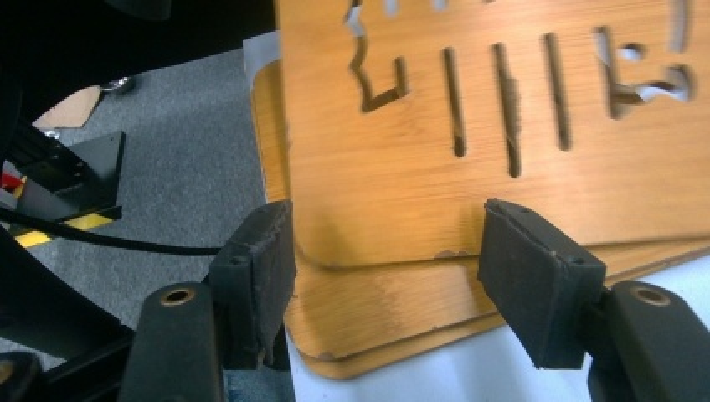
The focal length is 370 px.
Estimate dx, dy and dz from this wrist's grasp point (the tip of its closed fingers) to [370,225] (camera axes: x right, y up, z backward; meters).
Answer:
(-0.004, -0.001, -0.001)

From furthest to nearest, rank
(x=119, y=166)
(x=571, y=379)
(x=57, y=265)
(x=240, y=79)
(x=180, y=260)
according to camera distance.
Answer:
(x=240, y=79)
(x=119, y=166)
(x=57, y=265)
(x=180, y=260)
(x=571, y=379)

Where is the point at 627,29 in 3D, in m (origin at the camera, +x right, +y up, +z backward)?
(0.089, 0.056, -0.118)

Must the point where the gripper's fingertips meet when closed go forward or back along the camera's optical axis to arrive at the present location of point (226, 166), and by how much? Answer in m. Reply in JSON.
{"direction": "forward", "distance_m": 0.913}

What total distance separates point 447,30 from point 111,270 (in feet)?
3.350

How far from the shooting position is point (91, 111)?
49.78 inches

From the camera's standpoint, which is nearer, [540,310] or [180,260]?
[540,310]

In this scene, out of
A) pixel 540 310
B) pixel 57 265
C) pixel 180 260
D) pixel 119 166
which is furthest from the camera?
pixel 119 166

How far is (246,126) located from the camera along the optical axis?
43.33 inches

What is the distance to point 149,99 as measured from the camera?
124.7 centimetres

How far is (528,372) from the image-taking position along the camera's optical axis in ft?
0.322

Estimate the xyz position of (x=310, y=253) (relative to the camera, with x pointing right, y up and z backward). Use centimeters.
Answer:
(-1.2, -1.5, -10.3)

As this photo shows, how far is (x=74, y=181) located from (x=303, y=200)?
124.2 centimetres

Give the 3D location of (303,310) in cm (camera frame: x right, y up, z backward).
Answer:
(-1.5, -3.1, -10.4)

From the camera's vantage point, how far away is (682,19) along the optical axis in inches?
4.62

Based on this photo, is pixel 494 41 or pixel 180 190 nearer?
pixel 494 41

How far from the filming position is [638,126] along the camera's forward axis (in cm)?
11.3

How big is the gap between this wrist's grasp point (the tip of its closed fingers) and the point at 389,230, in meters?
0.003

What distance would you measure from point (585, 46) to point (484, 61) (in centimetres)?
3.3

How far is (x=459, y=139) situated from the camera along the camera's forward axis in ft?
0.384

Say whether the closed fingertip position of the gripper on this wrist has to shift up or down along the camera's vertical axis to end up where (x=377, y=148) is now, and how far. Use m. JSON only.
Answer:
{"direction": "up", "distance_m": 0.024}

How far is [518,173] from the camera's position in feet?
0.372

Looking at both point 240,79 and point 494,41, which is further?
point 240,79

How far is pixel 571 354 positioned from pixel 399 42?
10.3cm

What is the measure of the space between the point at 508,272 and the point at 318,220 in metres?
0.053

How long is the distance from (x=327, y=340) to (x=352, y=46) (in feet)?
0.316

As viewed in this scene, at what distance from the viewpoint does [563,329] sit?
0.213 feet
